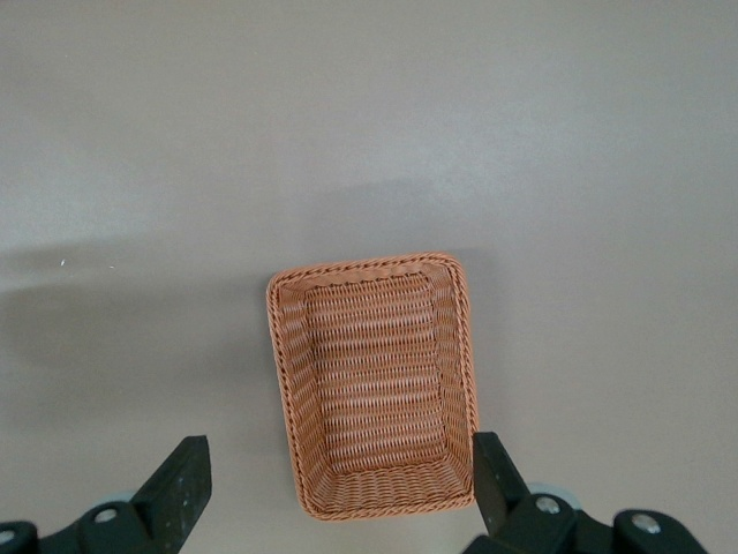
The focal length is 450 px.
In reality, the basket near (371, 391) is 0.238 m wide.
